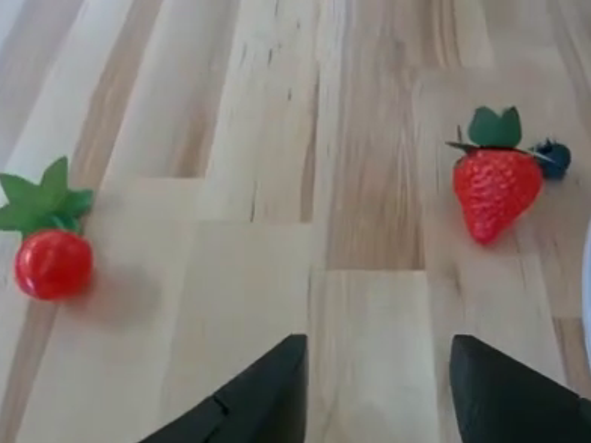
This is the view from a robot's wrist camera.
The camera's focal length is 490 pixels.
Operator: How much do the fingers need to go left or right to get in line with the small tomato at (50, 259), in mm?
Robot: Best guess: 110 mm to the left.
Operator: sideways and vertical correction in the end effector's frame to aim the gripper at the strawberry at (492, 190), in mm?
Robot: To center the strawberry at (492, 190) on the tool axis, the gripper moves 42 mm to the right and 24 mm up.
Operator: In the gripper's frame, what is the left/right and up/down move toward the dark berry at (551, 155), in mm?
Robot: You'd move 73 mm to the right and 34 mm up.
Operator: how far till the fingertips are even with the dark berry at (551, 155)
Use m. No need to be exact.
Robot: It's 0.11 m.
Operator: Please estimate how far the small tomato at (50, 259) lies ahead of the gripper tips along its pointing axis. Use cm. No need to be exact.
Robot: 6 cm forward.
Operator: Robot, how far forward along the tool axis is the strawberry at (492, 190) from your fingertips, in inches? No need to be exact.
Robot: Approx. 3 in.
